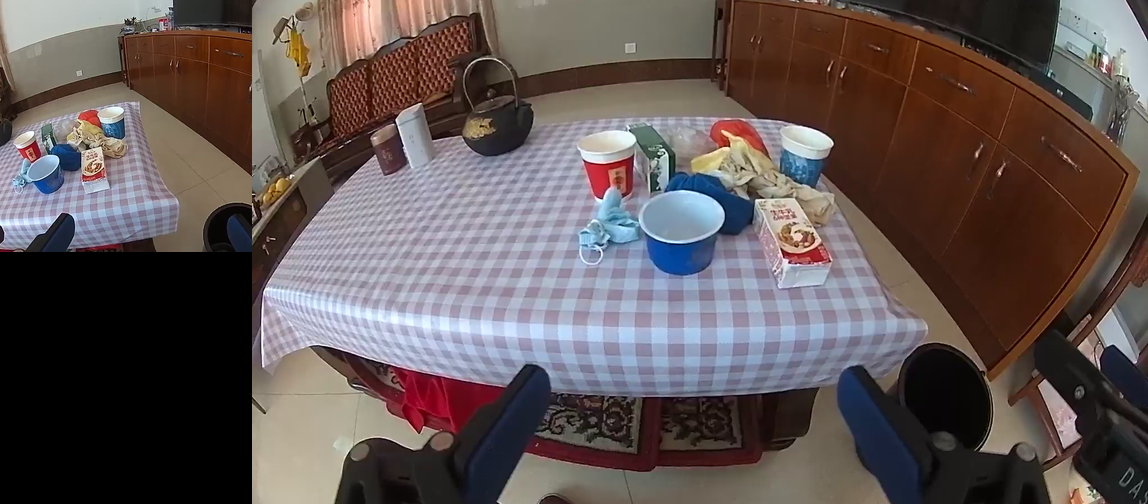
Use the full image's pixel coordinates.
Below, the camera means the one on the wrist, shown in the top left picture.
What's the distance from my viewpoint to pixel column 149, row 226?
12.7 inches

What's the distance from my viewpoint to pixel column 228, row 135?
38.8 inches

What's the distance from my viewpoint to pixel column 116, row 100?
88.2 inches

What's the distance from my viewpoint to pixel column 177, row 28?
57.4 inches

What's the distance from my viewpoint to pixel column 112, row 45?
106.2 inches

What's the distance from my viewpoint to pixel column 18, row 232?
12.1 inches

